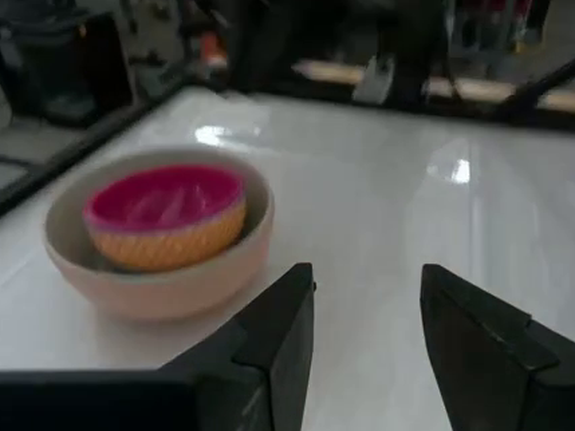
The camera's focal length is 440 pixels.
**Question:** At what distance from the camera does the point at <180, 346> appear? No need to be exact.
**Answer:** About 34 cm.

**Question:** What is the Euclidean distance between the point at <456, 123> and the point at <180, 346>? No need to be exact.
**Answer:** About 49 cm.

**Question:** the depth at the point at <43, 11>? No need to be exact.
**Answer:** About 252 cm.

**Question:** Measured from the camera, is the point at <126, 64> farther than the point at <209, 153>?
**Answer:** Yes.

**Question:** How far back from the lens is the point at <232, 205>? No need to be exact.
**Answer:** About 34 cm.

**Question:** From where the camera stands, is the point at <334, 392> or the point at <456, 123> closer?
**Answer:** The point at <334, 392>.

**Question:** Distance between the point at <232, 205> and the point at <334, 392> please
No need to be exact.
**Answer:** About 15 cm.

